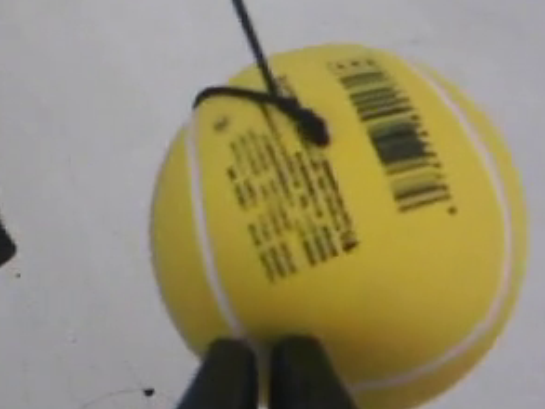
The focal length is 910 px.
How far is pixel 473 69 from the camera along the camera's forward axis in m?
0.37

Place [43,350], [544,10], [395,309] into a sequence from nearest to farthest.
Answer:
[395,309] → [43,350] → [544,10]

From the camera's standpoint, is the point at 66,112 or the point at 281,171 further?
the point at 66,112

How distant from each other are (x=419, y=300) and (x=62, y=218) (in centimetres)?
27.9

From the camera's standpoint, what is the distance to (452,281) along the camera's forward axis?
0.393 feet

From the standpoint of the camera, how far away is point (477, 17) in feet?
1.29

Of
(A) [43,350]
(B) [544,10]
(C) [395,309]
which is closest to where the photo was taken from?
(C) [395,309]

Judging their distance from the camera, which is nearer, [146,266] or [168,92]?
[146,266]

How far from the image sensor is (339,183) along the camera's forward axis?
0.12 metres

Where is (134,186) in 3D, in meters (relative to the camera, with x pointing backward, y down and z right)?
(-0.379, -0.007, -0.057)

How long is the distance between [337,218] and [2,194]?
30.2cm

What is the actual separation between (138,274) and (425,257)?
0.24 meters

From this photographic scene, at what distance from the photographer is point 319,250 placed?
118mm

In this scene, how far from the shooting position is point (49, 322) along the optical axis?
0.35 m

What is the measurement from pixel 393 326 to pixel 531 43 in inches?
11.19

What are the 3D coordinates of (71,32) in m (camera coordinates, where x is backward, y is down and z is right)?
(-0.455, -0.086, -0.100)

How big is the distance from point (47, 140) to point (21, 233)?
51 mm

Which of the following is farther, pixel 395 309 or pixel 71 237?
pixel 71 237

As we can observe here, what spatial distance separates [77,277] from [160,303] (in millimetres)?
40

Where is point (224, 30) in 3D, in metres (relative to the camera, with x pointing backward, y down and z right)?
(-0.428, -0.082, -0.023)

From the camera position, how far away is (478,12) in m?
0.39

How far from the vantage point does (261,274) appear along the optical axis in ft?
0.39

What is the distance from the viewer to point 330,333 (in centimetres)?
11.9
